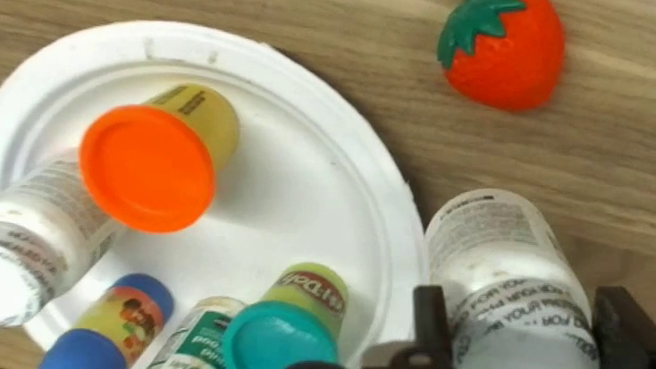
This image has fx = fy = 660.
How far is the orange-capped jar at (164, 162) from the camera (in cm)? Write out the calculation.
Actual size ~ 4.8 cm
Edge pixels: (143, 103), (188, 225)
Size in pixels = sqrt((188 - 143)**2 + (225 - 103)**2) = 130 px
Distance from the camera = focal length * actual size / size in pixels = 660 * 4.8 / 130 = 24.4 cm
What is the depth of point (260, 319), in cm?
27.6
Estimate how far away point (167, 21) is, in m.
0.276
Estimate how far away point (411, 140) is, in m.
0.287
